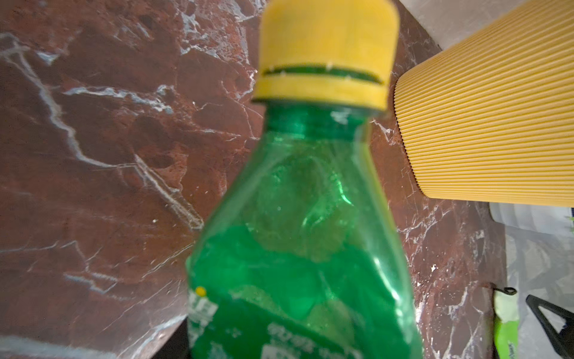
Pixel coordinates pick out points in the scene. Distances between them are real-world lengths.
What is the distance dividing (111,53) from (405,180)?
1.146 feet

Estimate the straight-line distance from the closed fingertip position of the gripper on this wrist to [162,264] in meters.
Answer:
0.09

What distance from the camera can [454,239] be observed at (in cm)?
37.7

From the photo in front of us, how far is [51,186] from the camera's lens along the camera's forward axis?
0.370ft

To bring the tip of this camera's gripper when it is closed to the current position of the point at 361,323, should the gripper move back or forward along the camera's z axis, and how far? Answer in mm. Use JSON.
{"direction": "back", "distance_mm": 41}

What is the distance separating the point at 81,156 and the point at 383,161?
0.30m

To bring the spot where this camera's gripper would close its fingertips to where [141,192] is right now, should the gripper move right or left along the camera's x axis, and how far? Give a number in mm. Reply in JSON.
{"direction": "left", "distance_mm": 95}

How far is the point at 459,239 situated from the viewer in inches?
15.30

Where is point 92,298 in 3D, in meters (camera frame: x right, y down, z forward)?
(-0.114, 0.066, 0.118)

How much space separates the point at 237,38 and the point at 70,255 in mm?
187

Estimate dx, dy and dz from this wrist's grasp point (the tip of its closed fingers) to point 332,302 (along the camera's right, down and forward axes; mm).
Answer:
(13, -20, -40)

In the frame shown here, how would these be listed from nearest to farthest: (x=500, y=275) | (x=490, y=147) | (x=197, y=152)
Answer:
1. (x=197, y=152)
2. (x=490, y=147)
3. (x=500, y=275)

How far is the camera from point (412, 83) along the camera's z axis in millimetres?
280

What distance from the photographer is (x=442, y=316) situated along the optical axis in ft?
1.09

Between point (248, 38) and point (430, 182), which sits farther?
point (430, 182)

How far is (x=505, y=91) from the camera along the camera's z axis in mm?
200

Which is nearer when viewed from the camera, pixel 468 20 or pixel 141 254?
pixel 141 254

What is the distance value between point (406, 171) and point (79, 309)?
0.37 meters

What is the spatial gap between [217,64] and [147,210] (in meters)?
0.12

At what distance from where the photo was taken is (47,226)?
0.11 meters

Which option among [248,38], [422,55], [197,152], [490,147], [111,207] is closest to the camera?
[111,207]

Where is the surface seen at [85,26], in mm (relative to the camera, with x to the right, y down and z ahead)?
(-125, -89, 125)

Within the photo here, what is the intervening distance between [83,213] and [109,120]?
0.181 ft

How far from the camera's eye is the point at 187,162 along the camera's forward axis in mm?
150

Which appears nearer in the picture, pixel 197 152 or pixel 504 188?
pixel 197 152

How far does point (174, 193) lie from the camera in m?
0.14

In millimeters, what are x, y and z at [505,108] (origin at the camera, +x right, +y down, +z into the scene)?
(223, -67, 204)
